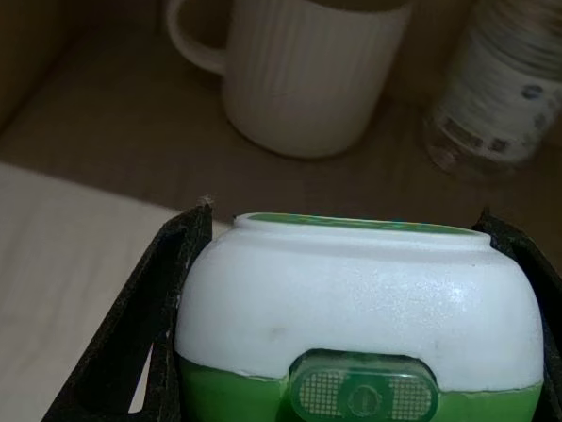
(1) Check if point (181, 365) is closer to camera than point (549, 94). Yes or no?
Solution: yes
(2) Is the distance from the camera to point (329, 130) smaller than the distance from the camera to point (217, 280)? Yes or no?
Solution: no
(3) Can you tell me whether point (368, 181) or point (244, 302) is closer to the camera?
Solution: Comparing point (368, 181) with point (244, 302), the nearer to the camera is point (244, 302).
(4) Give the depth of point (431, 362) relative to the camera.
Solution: Along the camera's viewing axis, point (431, 362) is 0.069 m out.
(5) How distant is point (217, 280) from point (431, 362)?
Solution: Point (217, 280) lies at a distance from point (431, 362) of about 0.027 m.
